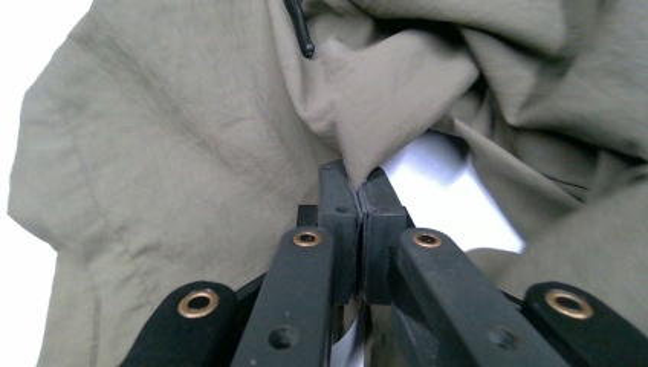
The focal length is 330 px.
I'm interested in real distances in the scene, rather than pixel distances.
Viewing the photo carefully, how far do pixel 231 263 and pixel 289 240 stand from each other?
0.058m

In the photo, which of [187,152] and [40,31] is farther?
[40,31]

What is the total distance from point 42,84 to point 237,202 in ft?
0.396

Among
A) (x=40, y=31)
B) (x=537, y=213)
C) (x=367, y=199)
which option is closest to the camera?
(x=367, y=199)

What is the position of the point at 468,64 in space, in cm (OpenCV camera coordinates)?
(6.4, -5.2, 14.4)

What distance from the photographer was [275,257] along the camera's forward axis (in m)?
0.068

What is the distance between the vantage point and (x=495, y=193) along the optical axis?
0.139m

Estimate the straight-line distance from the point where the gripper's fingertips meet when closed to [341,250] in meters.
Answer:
0.030

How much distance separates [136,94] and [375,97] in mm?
113

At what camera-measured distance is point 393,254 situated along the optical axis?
3.21 inches

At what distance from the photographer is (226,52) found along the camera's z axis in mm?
153

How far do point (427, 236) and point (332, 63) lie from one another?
9.6 centimetres

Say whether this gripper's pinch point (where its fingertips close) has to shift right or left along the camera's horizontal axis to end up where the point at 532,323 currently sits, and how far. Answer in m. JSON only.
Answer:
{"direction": "right", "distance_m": 0.026}

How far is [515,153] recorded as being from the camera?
0.146 metres

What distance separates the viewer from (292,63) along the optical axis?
0.140 m

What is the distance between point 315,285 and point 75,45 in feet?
0.578

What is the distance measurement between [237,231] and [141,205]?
42mm

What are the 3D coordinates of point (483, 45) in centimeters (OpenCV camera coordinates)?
(6.6, -5.6, 13.4)

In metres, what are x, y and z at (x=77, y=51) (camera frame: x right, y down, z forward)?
(-0.119, -0.064, 0.159)

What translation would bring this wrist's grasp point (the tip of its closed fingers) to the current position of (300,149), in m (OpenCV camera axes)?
(-0.020, -0.021, 0.031)

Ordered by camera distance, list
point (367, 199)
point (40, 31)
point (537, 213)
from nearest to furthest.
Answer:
point (367, 199) → point (537, 213) → point (40, 31)

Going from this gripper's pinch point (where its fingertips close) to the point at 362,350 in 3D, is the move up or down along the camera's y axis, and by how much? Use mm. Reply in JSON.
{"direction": "down", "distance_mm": 41}

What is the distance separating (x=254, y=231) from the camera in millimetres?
129

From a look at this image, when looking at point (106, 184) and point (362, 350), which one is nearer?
point (362, 350)

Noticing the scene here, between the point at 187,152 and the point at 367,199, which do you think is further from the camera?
the point at 187,152

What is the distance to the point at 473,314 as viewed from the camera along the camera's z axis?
0.174 feet

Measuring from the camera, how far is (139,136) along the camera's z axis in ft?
0.496
